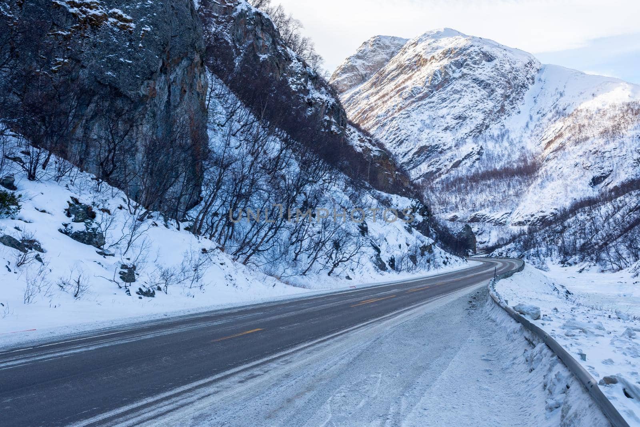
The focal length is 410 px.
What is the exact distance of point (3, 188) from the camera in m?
13.6

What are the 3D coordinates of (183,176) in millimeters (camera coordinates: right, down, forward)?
(-7321, -2000, 22141)

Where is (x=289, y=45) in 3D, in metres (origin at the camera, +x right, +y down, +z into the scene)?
(-4.07, -22.68, 55.47)

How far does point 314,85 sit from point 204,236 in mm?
33514

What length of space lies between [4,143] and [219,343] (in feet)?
42.2

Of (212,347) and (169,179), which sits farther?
(169,179)

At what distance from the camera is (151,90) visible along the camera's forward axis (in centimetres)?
2025

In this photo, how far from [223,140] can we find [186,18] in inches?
296

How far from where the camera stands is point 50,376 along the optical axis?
18.0 ft

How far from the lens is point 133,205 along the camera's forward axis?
18469mm

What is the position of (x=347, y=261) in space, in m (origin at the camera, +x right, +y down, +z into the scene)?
(2.17, 3.90, 33.16)

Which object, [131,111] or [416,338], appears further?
[131,111]

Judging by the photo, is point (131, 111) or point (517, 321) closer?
point (517, 321)

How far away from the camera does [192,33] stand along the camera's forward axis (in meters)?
23.7

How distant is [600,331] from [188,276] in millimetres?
13640

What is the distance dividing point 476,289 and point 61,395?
74.1 ft

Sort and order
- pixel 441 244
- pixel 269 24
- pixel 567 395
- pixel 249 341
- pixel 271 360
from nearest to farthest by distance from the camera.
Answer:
pixel 567 395
pixel 271 360
pixel 249 341
pixel 269 24
pixel 441 244

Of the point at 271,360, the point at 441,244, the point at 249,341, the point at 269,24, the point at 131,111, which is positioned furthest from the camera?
the point at 441,244

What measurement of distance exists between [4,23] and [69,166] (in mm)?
5861

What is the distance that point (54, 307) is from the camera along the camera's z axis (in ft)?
34.2

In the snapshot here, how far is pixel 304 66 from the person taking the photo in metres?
49.2

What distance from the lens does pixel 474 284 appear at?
27.7m

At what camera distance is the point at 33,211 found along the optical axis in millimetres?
13633
